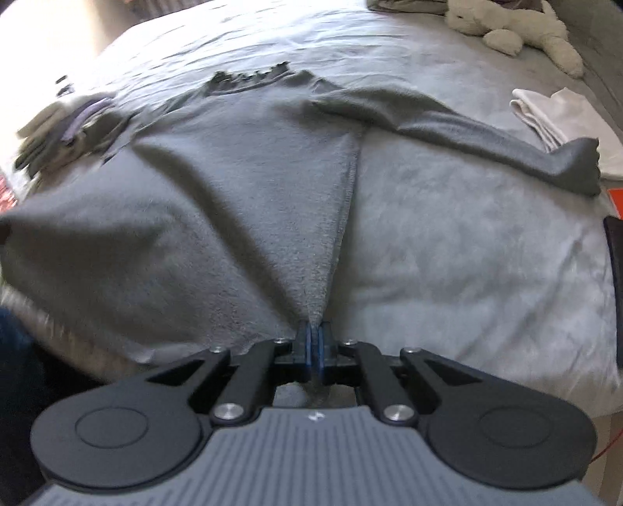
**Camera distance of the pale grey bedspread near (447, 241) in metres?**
About 0.188 meters from the camera.

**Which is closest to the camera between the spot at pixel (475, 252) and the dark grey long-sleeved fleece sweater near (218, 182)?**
That's the spot at pixel (475, 252).

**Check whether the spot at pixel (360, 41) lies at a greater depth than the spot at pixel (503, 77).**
Yes

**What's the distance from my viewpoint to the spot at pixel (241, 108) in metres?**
Maybe 0.283 meters.

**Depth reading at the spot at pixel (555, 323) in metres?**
Close to 0.146 meters.

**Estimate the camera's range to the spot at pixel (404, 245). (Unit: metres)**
Maybe 0.191 meters.

